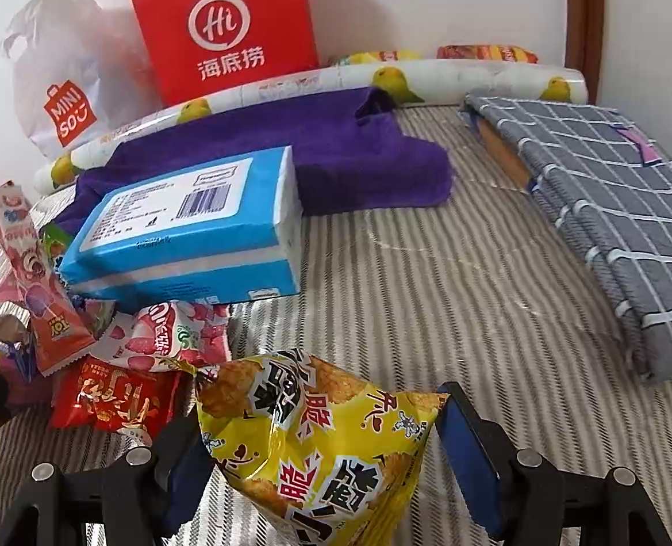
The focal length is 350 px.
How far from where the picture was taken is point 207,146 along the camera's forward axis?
39.8cm

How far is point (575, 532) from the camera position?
9.3 centimetres

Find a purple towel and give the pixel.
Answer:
[327, 151]

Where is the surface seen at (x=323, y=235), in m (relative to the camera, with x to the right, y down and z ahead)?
(-0.008, -0.026, 0.247)

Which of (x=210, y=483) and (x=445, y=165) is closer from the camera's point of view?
(x=210, y=483)

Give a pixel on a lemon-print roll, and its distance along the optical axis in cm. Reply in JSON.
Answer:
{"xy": [471, 76], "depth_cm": 38.1}

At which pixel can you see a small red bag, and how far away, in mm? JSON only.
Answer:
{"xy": [115, 398], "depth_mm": 144}

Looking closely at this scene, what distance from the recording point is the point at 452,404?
0.10 m

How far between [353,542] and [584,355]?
5.94 inches

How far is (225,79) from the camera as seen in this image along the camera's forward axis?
1.393 ft

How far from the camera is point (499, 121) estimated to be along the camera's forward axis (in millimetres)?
274

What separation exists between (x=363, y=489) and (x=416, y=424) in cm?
2.5

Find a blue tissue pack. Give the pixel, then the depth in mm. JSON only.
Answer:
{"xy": [195, 231], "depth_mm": 173}

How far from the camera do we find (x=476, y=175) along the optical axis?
0.28 m

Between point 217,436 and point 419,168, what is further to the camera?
point 419,168

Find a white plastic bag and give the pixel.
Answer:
(63,76)

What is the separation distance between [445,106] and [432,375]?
38.5 centimetres

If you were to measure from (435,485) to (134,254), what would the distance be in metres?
0.19

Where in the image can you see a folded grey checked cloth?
(644, 225)

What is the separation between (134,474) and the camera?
63mm

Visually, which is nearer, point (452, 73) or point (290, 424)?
point (290, 424)

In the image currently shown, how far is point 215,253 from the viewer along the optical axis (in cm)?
18.2

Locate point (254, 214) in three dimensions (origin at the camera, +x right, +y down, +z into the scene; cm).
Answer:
(-4.1, -2.9, 17.4)
